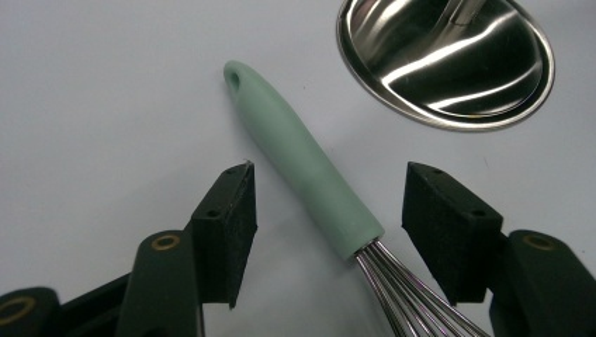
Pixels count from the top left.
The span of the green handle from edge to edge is 2.3 cm.
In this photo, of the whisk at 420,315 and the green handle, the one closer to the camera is the whisk.
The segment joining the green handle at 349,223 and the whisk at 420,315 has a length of 4.3 cm.
